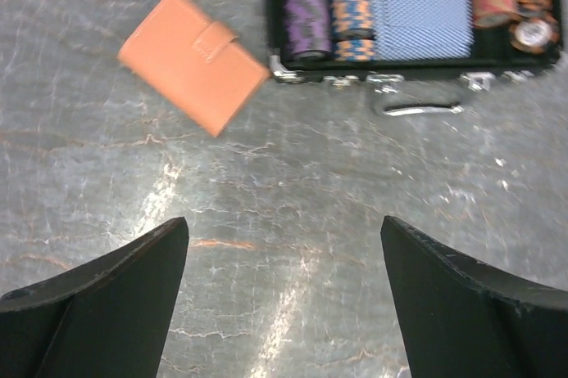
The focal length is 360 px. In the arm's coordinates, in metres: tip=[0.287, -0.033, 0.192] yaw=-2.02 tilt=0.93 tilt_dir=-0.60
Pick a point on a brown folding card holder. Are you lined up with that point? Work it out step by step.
Brown folding card holder: pixel (179, 51)
Spot straight below the gripper: (247, 209)
Gap right in the image ~ -0.058 m
Gap up in the image ~ 0.134 m
Image right, in the arm's axes = (cos(yaw), sin(yaw)) = (cos(-2.02), sin(-2.02)) = (-0.434, -0.901)
Image up, in the arm's axes = (-sin(yaw), cos(yaw)) = (0.901, -0.434)
Move = gap right * image right + gap up * image up = -0.058 * (-0.434, -0.901) + 0.134 * (0.901, -0.434) = (0.146, -0.006) m
Goal = tip + move = (0.287, -0.033) + (0.146, -0.006) = (0.433, -0.039) m
Length of the move = sqrt(0.146**2 + (-0.006)**2) = 0.146 m
Lined up (within 0.02 m)? 0.146 >= 0.02, so no
